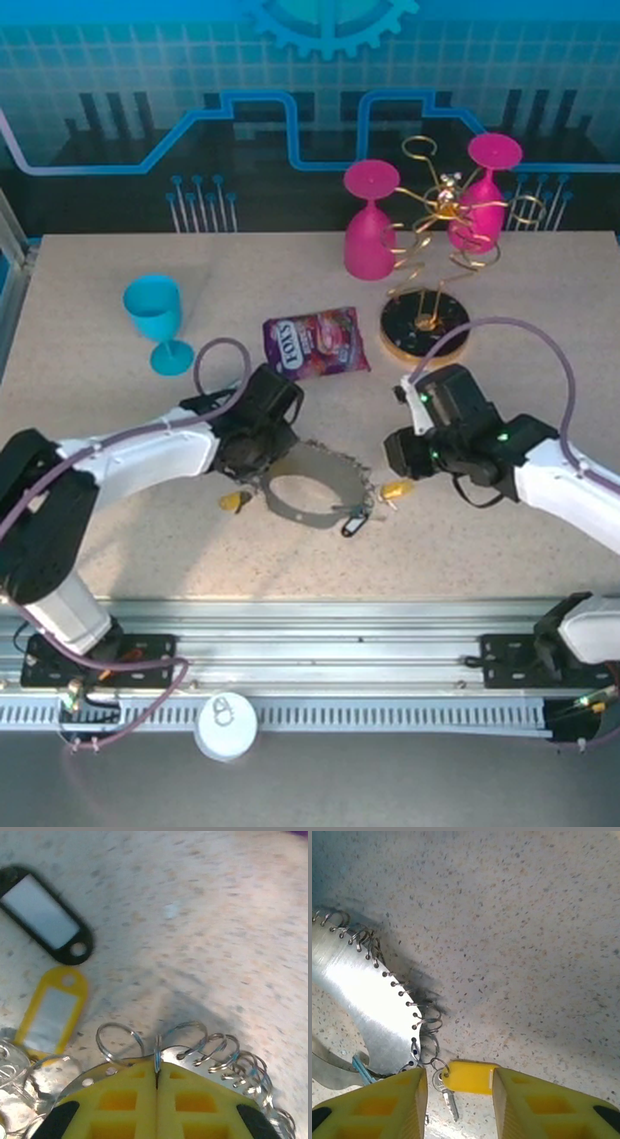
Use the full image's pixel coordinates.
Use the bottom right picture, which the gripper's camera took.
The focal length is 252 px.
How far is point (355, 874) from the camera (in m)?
0.241
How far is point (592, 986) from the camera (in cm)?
18.4
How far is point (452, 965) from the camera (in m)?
0.208
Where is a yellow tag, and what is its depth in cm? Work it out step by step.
Position in the image: (469, 1077)
Opposite edges: (468, 1093), (471, 1060)
Apparent size = √((471 − 468)² + (1093 − 1060)²) = 33 px
Physical size ≈ 2.4 cm
Distance = focal length × physical size / apparent size = 252 × 2.4 / 33 = 18.3 cm
